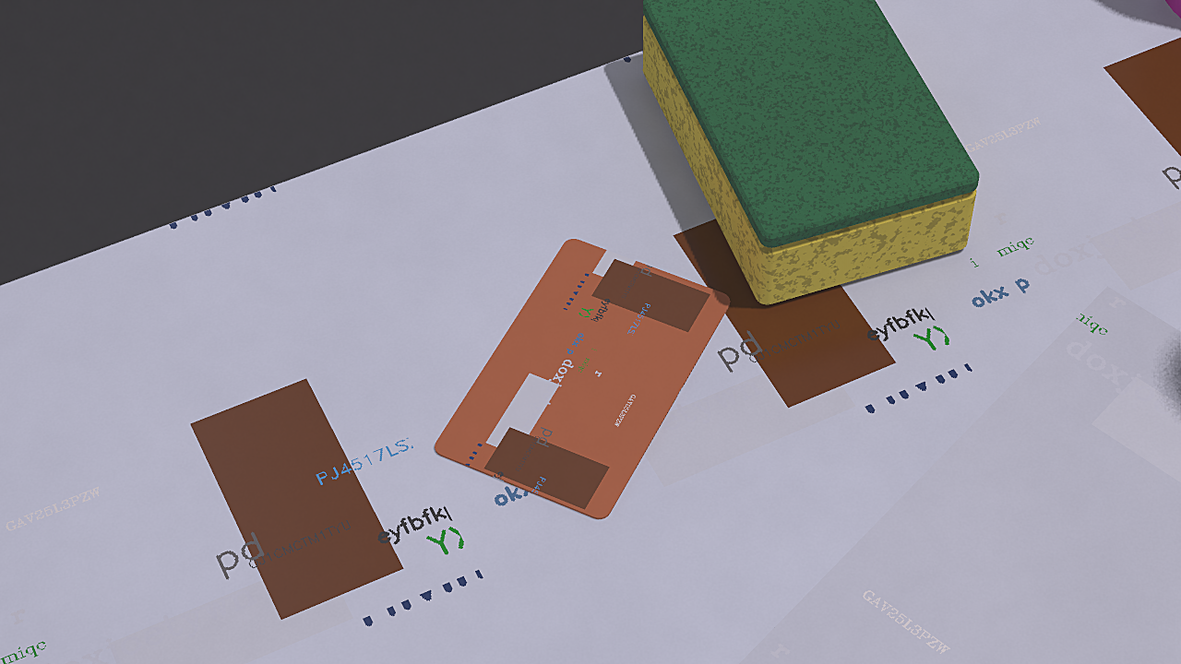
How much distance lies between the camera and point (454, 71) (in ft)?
5.250

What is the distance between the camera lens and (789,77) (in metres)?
0.667

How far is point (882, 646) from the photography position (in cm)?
58.7

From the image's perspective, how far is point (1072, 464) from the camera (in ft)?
2.037

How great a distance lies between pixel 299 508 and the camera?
0.617 metres

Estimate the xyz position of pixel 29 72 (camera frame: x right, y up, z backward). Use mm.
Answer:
(-401, 185, -1607)

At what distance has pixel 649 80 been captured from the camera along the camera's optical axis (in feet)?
2.320

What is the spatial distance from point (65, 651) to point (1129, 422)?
0.297 m

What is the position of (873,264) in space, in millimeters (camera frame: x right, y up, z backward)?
(82, 20, -656)

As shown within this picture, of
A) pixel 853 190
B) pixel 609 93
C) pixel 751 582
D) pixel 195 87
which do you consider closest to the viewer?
pixel 751 582

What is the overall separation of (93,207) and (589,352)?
949mm

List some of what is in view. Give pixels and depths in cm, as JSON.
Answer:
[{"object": "sponge", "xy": [808, 138], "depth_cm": 65.2}]

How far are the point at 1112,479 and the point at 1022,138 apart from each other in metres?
0.126

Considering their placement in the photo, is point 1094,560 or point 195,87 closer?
point 1094,560

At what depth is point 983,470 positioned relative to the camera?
62.0 cm

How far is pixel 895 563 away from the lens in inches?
23.73

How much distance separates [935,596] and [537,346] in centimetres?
13.6

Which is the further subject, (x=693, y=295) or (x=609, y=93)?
(x=609, y=93)
